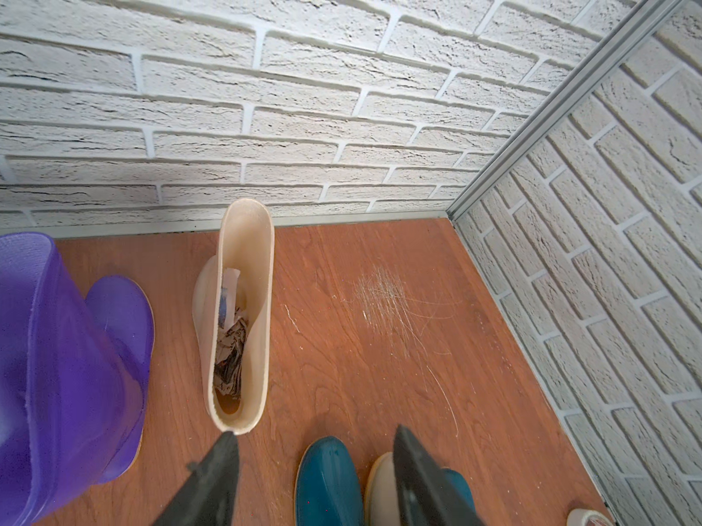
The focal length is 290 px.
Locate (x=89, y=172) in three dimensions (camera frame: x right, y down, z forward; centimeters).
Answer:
(-37.9, -12.3, 39.0)

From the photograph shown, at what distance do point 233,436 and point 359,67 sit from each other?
1.517 ft

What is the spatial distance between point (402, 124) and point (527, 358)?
579 millimetres

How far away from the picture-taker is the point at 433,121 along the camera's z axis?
0.57 metres

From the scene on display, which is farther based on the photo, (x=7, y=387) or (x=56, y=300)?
(x=56, y=300)

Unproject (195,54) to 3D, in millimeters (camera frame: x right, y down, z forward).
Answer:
(-185, -230, 336)

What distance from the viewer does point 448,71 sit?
490 millimetres

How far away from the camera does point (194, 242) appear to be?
497 mm

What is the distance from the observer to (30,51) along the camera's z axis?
0.897 ft

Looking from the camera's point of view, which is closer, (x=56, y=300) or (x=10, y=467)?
(x=10, y=467)

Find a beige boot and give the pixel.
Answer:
(244, 319)

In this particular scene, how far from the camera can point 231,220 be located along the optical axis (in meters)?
0.24

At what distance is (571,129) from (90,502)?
92.5 centimetres

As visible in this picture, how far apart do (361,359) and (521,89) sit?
0.54m

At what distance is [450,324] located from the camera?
2.093ft

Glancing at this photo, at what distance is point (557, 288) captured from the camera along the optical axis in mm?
671

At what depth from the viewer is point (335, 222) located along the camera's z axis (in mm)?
672

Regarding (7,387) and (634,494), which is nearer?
(7,387)
